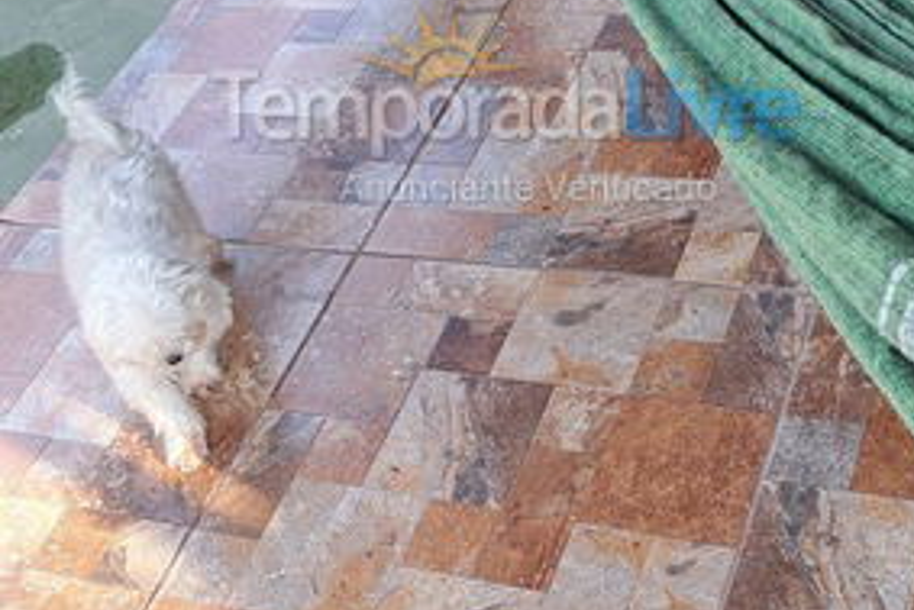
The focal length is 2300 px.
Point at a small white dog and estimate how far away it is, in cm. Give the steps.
Location: (140, 272)
Opposite edges: (69, 69), (195, 466)
Apparent size = √((195 - 69)² + (466 - 69)²) = 417 px
Real size ≈ 44.4 cm
Distance = focal length · real size / apparent size = 2300 · 44.4 / 417 = 244.9 cm
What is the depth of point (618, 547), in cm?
221.5
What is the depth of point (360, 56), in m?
2.949
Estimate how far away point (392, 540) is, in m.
2.287
